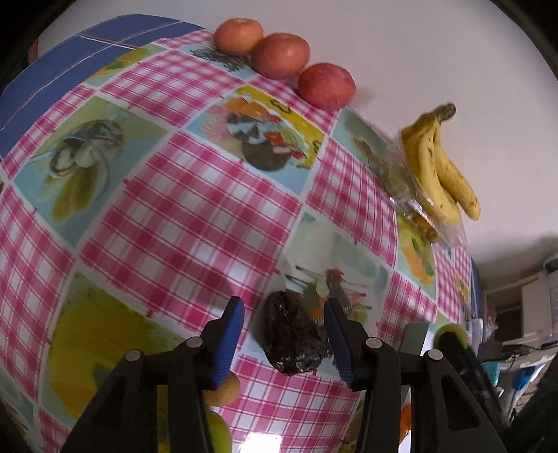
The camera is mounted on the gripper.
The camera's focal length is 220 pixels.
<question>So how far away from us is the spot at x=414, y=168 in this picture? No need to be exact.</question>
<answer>It's roughly 8 in from the lens.</answer>
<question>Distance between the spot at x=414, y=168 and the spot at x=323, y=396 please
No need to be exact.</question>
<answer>10 in or so.</answer>
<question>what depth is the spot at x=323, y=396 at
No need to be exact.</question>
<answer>Around 5 in.</answer>
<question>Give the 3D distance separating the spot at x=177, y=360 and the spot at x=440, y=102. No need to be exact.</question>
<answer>I'd say 17 in.</answer>
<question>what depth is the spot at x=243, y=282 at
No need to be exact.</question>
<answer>Somewhere near 5 in.</answer>
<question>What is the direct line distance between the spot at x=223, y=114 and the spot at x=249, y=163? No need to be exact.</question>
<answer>About 2 in.</answer>
